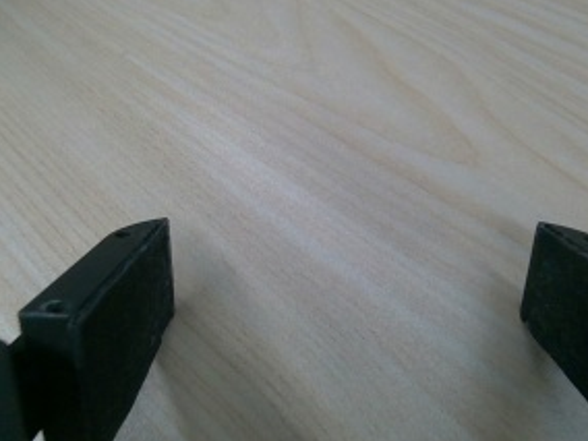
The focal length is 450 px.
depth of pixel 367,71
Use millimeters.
Approx. 139 mm.
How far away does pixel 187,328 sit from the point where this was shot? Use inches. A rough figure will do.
Approx. 4 in.
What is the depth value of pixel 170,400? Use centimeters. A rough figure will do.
Approx. 10 cm.
